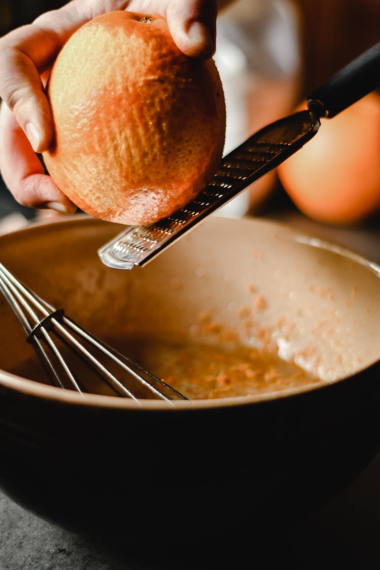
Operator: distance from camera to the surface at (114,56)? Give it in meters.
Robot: 0.325 meters
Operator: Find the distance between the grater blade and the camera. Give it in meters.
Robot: 0.375 meters
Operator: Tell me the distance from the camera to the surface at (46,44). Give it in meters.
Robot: 0.403 meters
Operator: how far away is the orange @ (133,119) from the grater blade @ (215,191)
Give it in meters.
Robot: 0.065 meters
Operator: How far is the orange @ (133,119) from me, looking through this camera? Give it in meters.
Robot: 0.327 meters
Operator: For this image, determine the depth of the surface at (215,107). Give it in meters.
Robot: 0.342 meters
